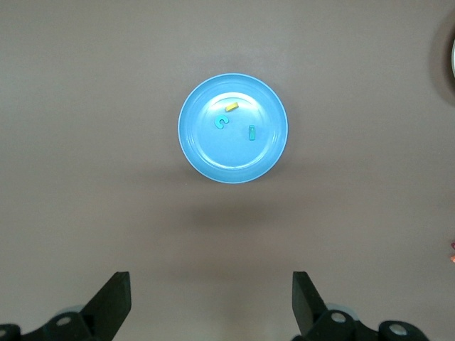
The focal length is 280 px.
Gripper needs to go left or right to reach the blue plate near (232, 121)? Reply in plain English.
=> With the gripper as reference, the blue plate sits to the right.
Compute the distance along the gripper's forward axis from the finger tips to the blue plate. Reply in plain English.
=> For the fingertips to be even with the blue plate, the arm must advance 362 millimetres.
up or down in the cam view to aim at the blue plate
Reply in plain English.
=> In the camera picture, the vertical way to aim at the blue plate is up.
